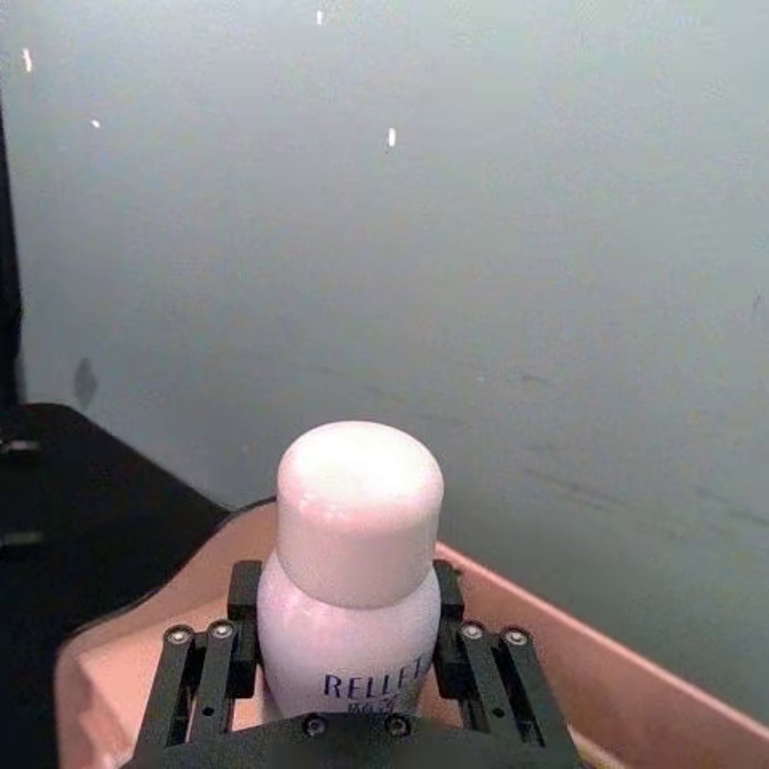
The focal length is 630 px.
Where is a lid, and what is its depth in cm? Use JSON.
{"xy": [358, 481], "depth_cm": 11.9}
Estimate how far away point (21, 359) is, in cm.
100.1
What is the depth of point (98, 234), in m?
0.76
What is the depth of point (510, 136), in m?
0.37
